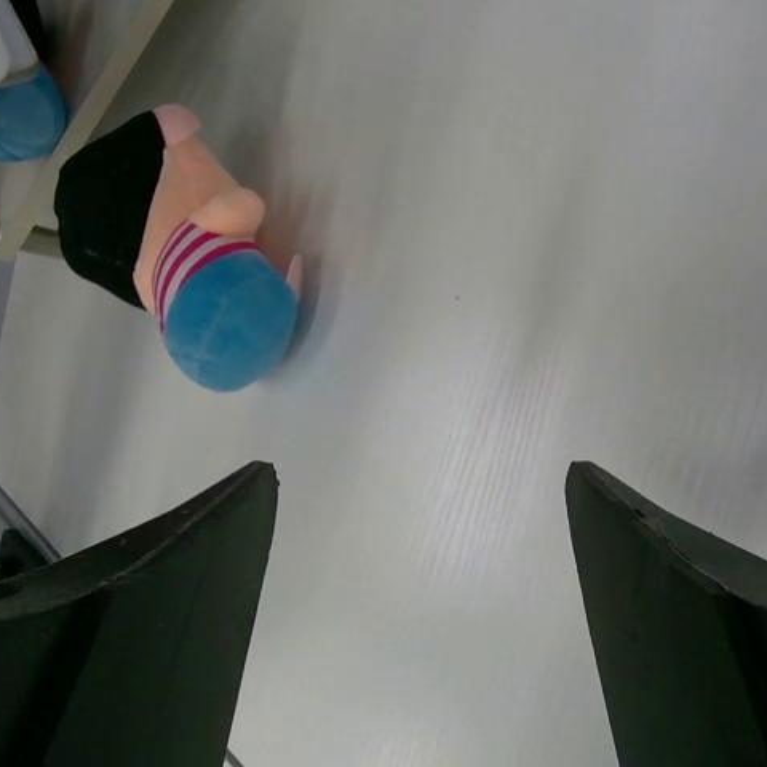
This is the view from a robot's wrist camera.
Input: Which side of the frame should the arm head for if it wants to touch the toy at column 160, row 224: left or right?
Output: left
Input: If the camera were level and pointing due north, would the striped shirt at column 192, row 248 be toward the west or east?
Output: west
